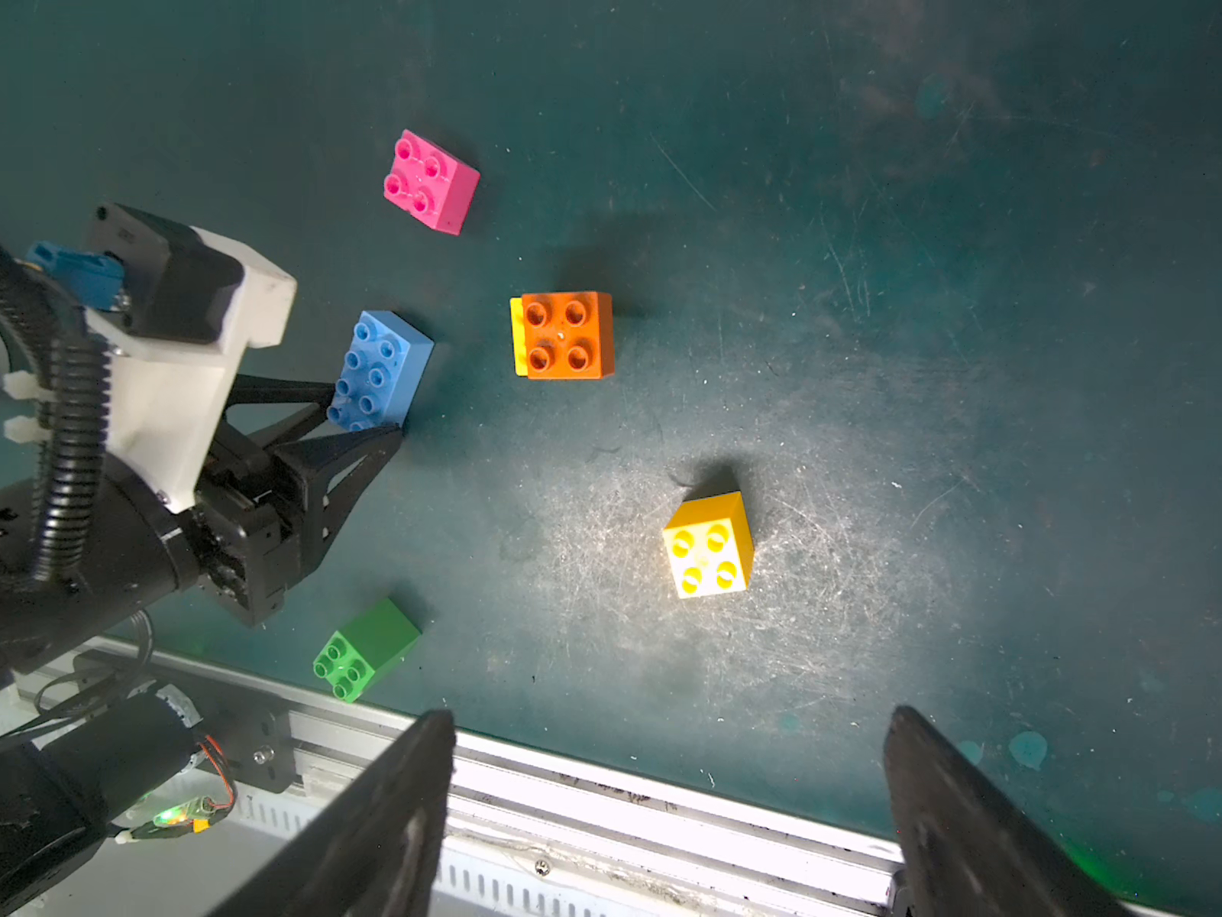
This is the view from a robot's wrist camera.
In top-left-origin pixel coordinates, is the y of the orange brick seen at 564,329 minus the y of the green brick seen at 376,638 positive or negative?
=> Negative
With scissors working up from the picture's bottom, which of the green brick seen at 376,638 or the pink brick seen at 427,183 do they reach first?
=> The green brick
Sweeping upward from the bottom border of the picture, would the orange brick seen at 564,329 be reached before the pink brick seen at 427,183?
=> Yes
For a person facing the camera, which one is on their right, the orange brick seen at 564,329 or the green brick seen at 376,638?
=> The green brick
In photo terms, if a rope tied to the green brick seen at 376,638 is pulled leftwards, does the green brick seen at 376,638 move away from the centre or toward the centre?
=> Away from the centre
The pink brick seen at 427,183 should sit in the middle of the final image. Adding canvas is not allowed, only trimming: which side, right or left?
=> Right
